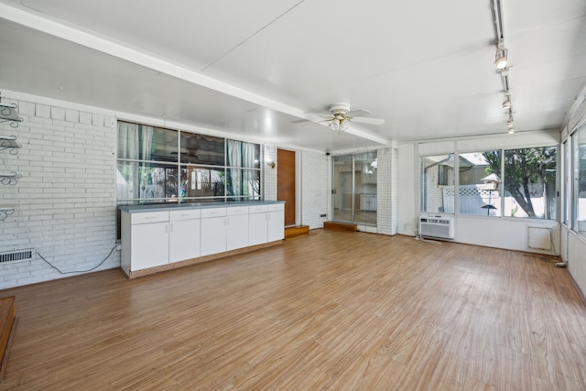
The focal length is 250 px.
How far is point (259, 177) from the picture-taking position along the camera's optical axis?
657 cm

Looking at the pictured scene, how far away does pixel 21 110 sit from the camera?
3.39 meters

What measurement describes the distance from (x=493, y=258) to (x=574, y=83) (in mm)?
3260

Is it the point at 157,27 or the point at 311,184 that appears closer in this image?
the point at 157,27

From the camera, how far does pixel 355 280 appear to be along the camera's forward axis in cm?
365

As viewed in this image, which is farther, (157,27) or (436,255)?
(436,255)

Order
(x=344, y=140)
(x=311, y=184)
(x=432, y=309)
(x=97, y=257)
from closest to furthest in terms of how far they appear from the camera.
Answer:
(x=432, y=309) → (x=97, y=257) → (x=344, y=140) → (x=311, y=184)

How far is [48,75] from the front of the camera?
284 cm

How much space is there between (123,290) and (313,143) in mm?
5419

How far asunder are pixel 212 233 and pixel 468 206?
6.08 meters

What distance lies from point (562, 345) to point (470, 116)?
3699 mm

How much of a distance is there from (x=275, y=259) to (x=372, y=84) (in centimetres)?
336

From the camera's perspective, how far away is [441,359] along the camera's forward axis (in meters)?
2.00

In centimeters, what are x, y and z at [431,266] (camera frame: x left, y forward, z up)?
(-246, 438, -125)

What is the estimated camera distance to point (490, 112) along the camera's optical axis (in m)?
4.20

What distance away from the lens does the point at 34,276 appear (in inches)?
137

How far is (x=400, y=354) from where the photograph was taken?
2.05m

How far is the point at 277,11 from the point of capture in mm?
1919

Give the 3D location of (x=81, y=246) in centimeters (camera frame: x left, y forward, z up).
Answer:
(328, 383, -79)

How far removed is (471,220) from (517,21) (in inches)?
206

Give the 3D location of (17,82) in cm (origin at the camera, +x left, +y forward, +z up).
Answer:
(340, 305, 139)

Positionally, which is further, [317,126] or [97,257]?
[317,126]

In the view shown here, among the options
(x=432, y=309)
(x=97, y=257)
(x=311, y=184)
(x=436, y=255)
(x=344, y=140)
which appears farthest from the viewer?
(x=311, y=184)
